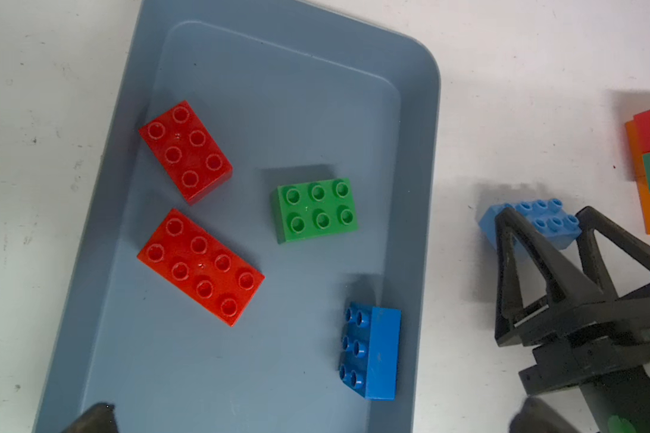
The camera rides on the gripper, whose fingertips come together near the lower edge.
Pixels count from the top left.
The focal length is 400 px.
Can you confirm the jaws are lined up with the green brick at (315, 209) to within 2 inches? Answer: Yes
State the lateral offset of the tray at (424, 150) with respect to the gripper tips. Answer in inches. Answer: 3 inches right
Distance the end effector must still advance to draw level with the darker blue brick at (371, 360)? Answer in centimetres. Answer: 10 centimetres
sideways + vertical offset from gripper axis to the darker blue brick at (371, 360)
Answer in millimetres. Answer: 30 millimetres right and 96 millimetres down
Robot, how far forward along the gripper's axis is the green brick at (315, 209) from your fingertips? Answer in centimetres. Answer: 15 centimetres
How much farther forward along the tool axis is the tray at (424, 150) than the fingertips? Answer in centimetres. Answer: 19 centimetres
